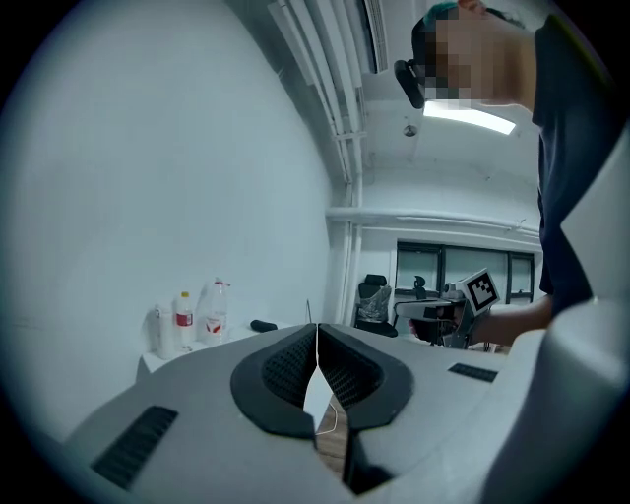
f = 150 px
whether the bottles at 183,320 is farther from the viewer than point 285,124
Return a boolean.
False
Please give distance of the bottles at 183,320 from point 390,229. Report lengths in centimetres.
266.7 cm
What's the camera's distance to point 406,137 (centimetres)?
179.3 cm
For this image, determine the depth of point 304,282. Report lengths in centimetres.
164.4 cm
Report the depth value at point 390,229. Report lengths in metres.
2.332 m
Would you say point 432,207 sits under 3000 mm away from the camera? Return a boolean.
True
